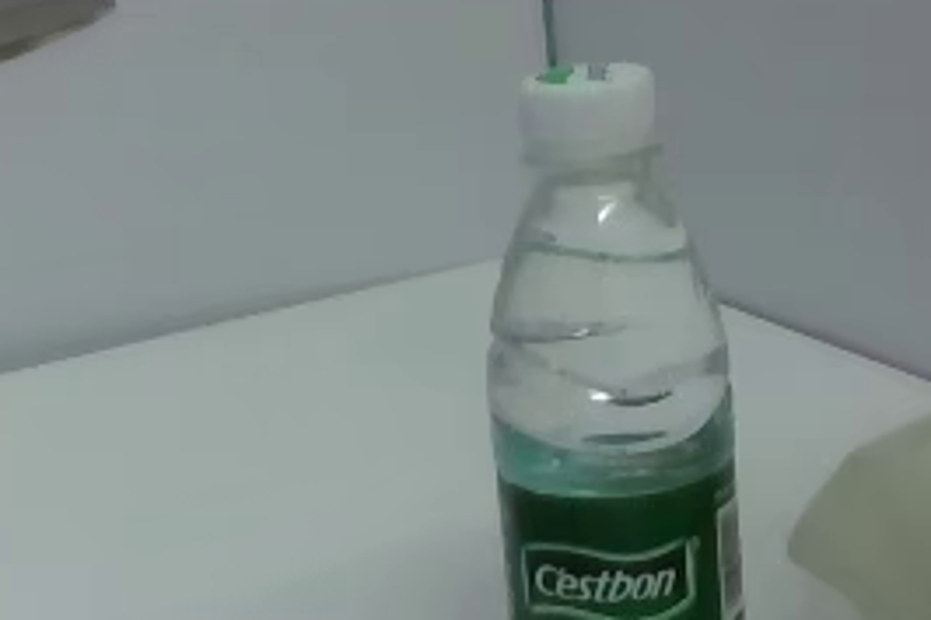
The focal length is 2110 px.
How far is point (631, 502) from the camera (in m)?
0.506
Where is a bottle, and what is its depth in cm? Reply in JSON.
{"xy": [617, 485], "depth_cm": 50.5}
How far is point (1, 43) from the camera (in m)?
0.345
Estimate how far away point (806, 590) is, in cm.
64.0
